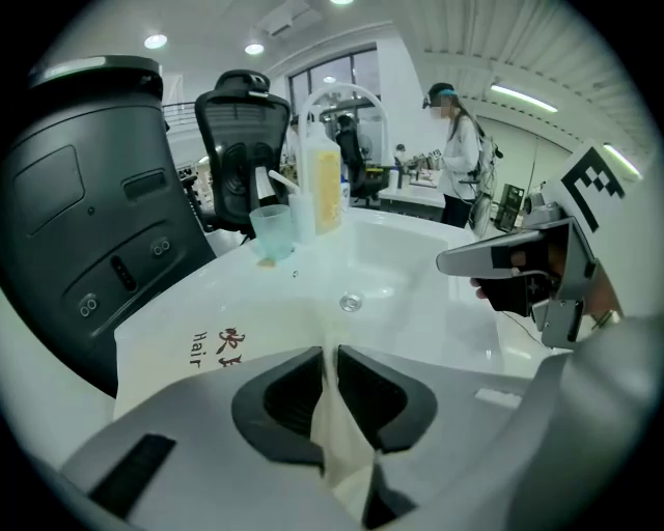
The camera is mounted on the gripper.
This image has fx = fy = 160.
> What's the z-distance of the spot at pixel (310,233) from the camera, in millimetres? Leave out the unit.
371
> Tell me the distance from the camera to the spot at pixel (323,221). Give it in millimetres. Leave out the unit.
385
> How much more depth does the spot at pixel (250,191) have than the spot at pixel (325,290), in millimetres? Leave out the unit.
276
> how far the spot at pixel (383,300) from the spot at pixel (273,241)
Give it in millimetres. Leave out the unit.
315
